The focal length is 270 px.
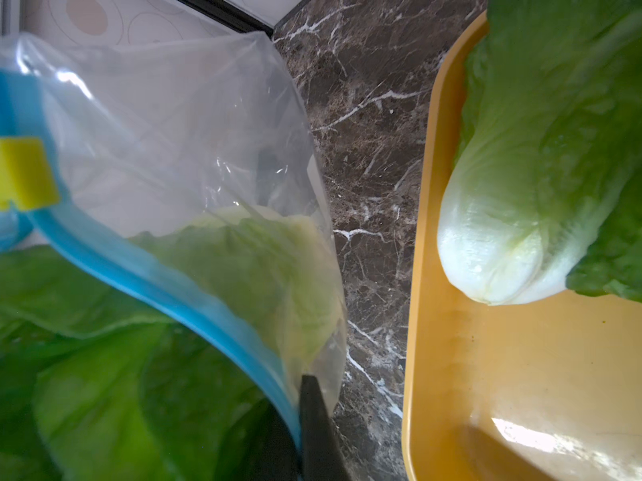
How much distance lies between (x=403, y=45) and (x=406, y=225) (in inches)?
7.96

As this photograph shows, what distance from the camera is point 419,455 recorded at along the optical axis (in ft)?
0.733

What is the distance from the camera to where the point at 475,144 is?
174mm

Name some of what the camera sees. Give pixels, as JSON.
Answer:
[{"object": "clear plastic zipper bag", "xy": [165, 137]}]

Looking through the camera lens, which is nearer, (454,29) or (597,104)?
(597,104)

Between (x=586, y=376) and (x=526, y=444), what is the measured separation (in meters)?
0.069

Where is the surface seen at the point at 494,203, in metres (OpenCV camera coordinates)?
(0.102, -0.021, 0.168)

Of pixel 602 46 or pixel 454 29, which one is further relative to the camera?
pixel 454 29

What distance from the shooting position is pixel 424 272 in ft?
0.732

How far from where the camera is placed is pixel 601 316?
0.196 m

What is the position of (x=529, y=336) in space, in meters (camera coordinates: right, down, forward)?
(0.160, 0.069, 0.223)

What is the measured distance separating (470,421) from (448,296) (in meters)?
0.105

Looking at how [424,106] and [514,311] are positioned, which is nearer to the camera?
[514,311]

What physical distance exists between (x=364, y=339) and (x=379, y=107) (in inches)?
10.99

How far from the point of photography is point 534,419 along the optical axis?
0.720 ft

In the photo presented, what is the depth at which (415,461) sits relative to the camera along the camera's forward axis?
221mm

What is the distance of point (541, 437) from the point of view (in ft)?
0.710

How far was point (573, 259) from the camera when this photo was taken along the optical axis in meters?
0.163
